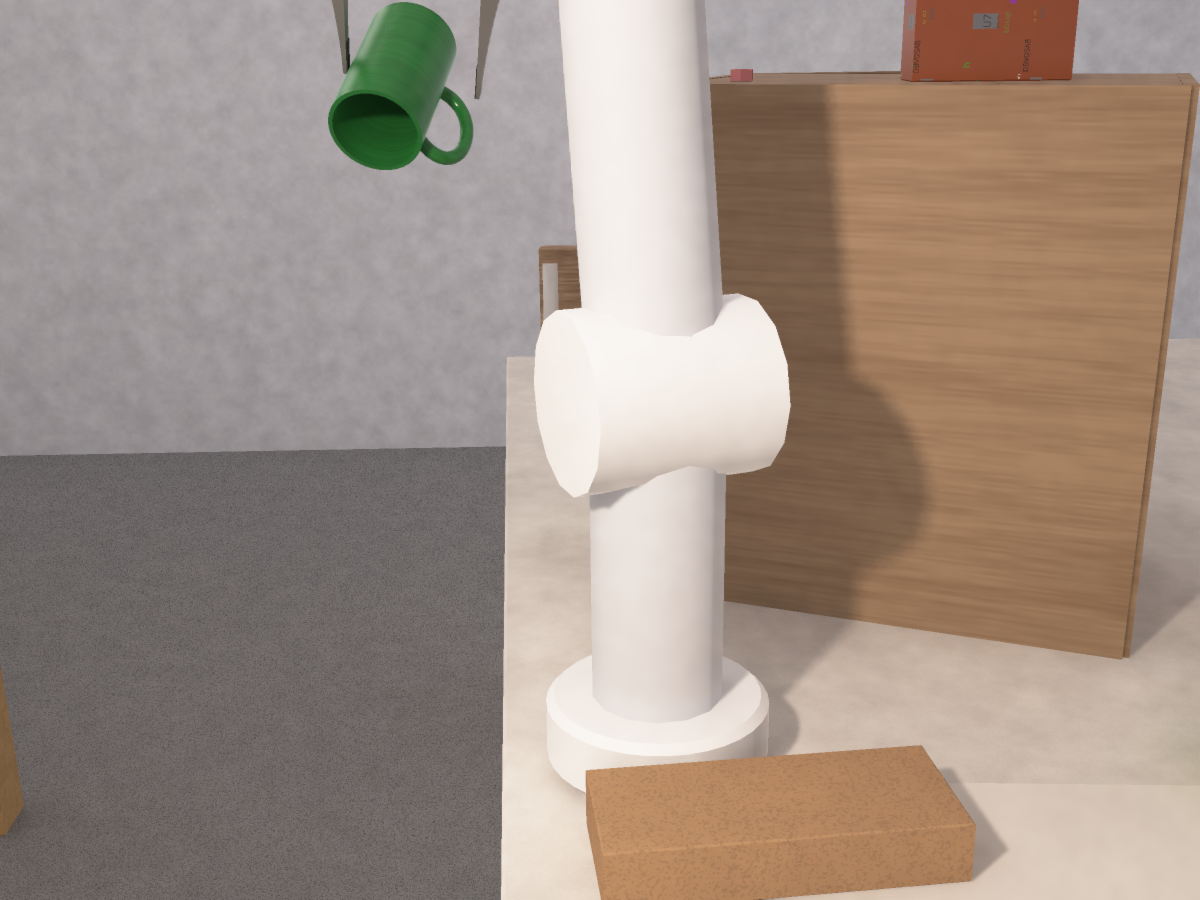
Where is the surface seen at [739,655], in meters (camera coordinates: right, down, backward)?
(0.081, 0.120, -0.764)

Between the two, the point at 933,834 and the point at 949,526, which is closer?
the point at 933,834

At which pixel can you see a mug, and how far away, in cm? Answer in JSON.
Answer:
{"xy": [407, 76], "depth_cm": 90.4}

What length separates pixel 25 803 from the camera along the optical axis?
2199mm

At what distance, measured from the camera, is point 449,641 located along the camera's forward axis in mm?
2764

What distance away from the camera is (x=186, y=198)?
12.491ft

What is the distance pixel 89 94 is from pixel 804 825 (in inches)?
145.78

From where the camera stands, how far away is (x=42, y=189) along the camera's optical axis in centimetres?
378.9

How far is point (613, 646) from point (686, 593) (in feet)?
0.149

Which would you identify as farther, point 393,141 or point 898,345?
point 393,141

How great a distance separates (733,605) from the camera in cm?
83.1

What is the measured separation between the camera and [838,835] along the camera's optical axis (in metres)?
0.543

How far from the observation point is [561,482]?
1.988 ft

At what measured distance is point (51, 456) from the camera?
4.018 m

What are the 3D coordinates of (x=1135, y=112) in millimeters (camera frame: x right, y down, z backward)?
(273, -172, -669)

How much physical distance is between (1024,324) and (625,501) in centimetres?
27.3

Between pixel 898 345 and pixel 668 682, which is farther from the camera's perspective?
pixel 898 345

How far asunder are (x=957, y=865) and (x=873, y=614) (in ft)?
0.851
